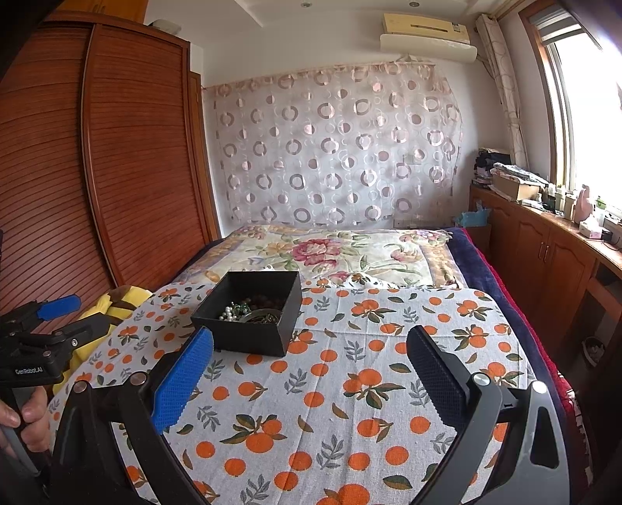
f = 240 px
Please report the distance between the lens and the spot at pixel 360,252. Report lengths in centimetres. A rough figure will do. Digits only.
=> 118
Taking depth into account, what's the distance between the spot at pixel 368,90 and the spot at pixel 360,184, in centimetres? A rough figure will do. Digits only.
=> 88
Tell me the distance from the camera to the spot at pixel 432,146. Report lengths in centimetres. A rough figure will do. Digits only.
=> 170
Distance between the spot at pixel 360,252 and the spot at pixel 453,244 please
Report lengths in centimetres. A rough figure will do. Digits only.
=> 54
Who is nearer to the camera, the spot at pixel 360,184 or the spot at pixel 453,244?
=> spot at pixel 453,244
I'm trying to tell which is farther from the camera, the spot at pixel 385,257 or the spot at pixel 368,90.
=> spot at pixel 368,90
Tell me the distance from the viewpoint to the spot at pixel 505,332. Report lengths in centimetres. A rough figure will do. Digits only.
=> 25
